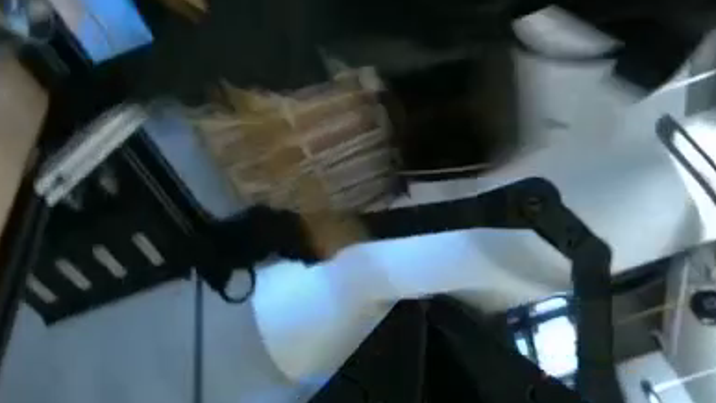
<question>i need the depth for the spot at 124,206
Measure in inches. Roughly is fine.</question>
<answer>About 24 inches</answer>
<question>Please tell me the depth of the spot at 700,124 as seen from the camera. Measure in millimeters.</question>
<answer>About 2966 millimeters</answer>
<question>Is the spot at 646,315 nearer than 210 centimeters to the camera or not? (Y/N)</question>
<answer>N</answer>
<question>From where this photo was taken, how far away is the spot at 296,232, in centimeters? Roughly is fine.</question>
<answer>About 68 centimeters</answer>
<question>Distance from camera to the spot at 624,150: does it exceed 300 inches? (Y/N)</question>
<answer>N</answer>
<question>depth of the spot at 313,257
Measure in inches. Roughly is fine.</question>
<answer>About 27 inches</answer>
